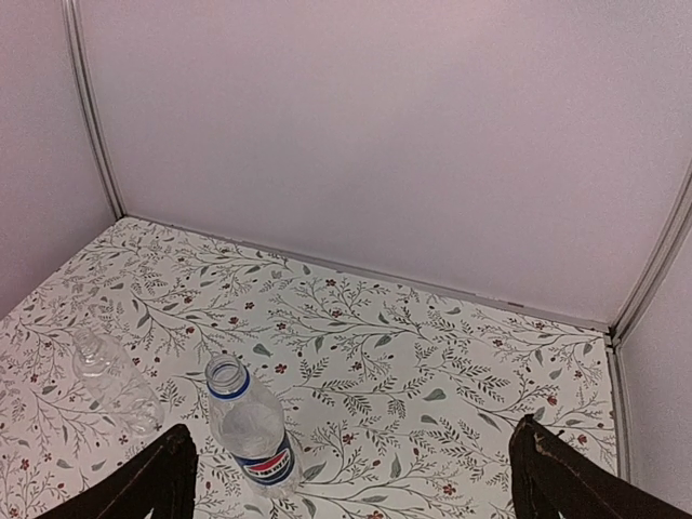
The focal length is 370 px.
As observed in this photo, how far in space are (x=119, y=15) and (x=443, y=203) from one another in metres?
0.731

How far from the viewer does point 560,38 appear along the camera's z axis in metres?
0.358

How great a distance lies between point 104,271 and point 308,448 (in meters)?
0.573

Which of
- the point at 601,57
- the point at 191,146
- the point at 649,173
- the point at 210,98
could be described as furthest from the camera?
the point at 191,146

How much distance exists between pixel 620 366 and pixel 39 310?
1108 millimetres

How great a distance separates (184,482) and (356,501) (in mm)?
345

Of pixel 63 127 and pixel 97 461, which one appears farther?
pixel 63 127

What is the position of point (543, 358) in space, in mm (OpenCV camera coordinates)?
(303, 156, 502)

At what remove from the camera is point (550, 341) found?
527 mm

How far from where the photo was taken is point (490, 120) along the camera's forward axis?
460 millimetres

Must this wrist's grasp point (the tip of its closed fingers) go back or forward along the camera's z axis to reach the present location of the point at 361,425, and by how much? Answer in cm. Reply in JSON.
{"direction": "forward", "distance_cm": 33.8}

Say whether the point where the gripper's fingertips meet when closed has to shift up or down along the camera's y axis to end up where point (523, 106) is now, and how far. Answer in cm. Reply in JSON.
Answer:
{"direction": "up", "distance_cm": 25.6}

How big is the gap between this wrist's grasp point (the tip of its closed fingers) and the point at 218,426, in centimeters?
19.1

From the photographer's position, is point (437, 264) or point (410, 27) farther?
point (437, 264)

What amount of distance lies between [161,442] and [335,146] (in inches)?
21.20

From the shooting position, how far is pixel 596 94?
379 millimetres

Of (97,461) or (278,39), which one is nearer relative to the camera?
(97,461)

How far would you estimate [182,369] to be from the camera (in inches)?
19.34

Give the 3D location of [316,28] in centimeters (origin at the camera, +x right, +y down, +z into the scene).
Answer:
(-4.5, -33.1, 46.2)

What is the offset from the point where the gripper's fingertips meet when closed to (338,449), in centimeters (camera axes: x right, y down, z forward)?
(-1.2, 17.8, 31.1)

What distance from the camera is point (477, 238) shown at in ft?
1.881

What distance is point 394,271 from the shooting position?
0.674m

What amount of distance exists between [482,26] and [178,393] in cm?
64.0

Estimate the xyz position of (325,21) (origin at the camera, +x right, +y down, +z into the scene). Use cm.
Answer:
(-3.1, -33.7, 45.1)

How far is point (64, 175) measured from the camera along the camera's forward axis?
0.687 m

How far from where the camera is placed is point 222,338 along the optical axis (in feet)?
1.775

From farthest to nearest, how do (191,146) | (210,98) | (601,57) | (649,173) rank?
(191,146) > (210,98) > (649,173) > (601,57)
